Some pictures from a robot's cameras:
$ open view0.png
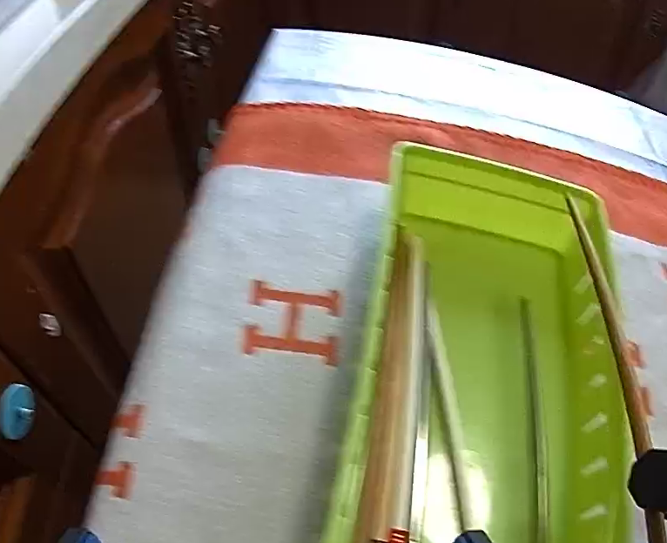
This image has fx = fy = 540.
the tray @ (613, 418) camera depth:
20.5 centimetres.
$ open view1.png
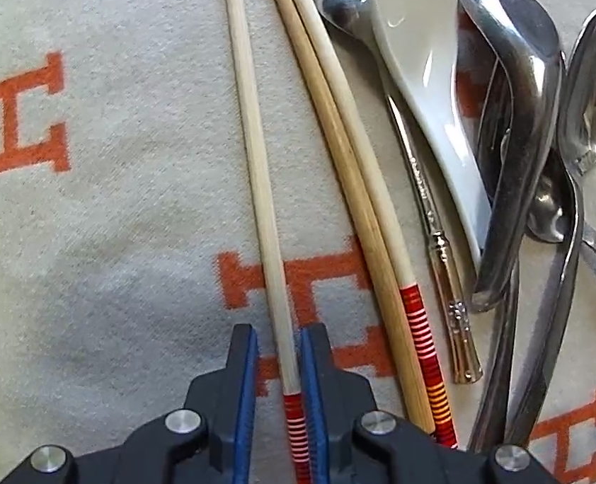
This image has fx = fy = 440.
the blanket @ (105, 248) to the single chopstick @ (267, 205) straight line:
5.3 centimetres.
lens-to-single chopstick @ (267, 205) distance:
12.8 centimetres.
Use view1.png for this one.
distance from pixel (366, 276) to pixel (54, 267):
10.0 centimetres.
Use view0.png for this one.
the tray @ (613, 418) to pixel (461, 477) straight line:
7.4 centimetres.
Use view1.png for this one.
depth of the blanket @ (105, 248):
12.6 centimetres.
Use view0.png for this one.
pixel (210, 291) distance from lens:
27.4 centimetres.
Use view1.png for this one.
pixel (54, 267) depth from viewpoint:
12.5 centimetres.
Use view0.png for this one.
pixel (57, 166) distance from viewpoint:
33.0 centimetres.
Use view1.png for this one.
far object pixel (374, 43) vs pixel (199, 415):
Pixel (374, 43).
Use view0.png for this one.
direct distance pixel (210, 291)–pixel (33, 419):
16.8 centimetres.
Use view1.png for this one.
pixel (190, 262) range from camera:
12.8 centimetres.
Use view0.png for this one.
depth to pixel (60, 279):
35.7 centimetres.
